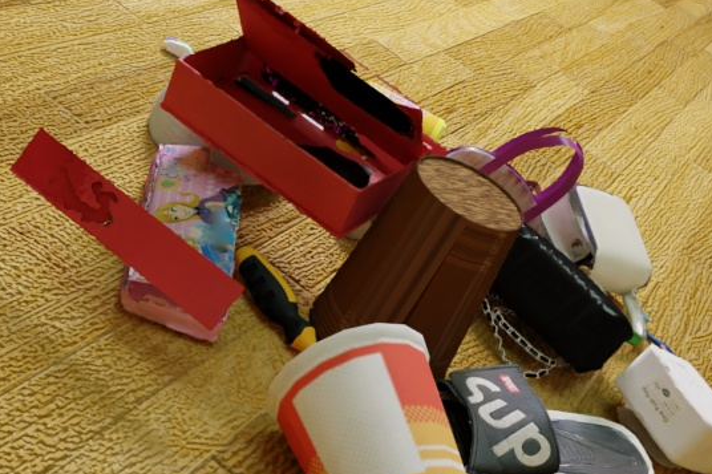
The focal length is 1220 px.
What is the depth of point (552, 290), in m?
1.131
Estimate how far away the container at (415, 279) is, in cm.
102.5
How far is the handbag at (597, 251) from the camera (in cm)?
131.0
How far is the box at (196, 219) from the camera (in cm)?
101.5
